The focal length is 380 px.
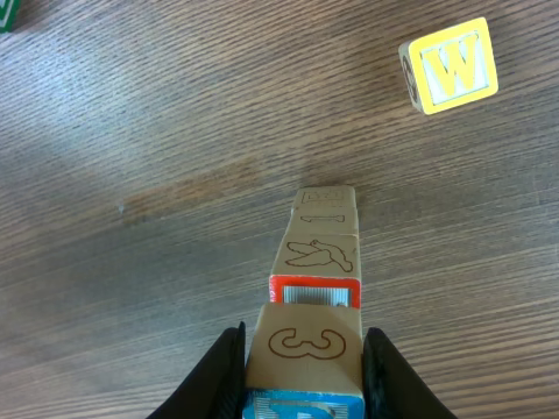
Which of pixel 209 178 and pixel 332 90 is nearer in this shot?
pixel 332 90

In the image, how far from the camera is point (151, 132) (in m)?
0.208

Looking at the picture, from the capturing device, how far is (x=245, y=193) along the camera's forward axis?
8.35 inches

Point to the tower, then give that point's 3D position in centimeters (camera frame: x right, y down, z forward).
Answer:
(319,251), at (1.5, 1.5, 13.4)

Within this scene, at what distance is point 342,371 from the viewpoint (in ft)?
0.277

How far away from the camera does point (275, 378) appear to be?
8.6cm

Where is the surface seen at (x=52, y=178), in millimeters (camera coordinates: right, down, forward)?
(-132, -18, 230)

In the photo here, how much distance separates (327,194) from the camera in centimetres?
19.1

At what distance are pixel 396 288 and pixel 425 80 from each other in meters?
0.122

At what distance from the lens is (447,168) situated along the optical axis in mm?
188

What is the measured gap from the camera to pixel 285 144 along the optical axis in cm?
19.8

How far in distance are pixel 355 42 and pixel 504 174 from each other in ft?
0.327

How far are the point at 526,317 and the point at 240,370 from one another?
7.96 inches

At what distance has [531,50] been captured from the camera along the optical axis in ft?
0.530

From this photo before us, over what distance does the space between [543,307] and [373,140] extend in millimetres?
142

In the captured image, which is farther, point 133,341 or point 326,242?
point 133,341

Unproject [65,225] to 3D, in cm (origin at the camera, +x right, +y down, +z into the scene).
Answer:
(-13.1, 1.0, 24.1)

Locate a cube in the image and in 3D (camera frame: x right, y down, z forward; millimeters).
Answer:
(309,341), at (8, 33, 95)

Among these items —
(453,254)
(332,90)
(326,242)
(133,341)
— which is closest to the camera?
(326,242)
